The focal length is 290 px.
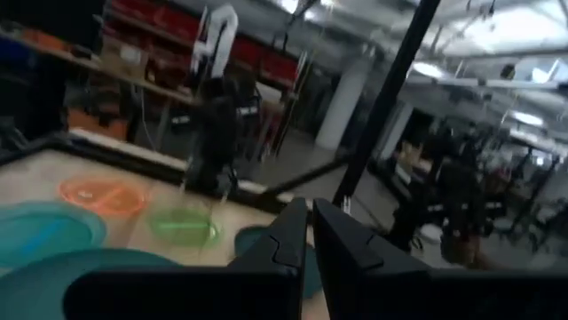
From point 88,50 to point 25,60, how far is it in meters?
0.472

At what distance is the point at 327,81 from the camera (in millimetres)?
4473

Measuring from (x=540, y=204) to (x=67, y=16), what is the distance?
6.254 meters

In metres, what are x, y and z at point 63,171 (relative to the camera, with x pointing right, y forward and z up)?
(-0.458, 0.584, -0.016)

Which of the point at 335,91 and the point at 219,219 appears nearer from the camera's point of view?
the point at 219,219

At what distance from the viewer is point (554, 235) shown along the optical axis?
144.01 inches

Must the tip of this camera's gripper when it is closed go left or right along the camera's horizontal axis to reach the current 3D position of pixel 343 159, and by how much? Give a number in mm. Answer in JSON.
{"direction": "right", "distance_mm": 142}

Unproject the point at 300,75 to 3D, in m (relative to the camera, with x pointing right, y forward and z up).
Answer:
(0.188, 3.852, 1.178)

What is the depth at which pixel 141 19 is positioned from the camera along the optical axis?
338.3cm

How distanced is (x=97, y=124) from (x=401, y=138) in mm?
3941

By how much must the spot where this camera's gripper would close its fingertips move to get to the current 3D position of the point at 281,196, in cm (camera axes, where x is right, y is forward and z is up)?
(-2.3, 71.8, -7.8)

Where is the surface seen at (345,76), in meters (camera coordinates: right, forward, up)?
(0.918, 4.447, 1.347)

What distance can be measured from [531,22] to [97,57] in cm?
484.3

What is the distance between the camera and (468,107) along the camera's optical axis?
415.0 centimetres

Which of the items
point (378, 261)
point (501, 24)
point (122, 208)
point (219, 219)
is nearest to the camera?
point (378, 261)

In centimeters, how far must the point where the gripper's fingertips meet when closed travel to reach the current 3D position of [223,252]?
46.6

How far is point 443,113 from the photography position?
4246mm

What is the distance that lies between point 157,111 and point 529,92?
4696mm

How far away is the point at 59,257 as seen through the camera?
339 millimetres

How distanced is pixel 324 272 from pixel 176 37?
3902mm

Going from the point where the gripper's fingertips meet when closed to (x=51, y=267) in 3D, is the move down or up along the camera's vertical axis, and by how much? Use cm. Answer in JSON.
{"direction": "down", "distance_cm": 10.0}

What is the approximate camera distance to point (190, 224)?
57.8 centimetres

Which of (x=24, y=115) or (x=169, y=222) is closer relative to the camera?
(x=169, y=222)

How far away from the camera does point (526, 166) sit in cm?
382.5

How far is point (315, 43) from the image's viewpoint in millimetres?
4270

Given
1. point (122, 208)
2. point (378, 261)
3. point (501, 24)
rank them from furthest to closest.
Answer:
point (501, 24)
point (122, 208)
point (378, 261)

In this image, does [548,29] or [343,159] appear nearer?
[343,159]
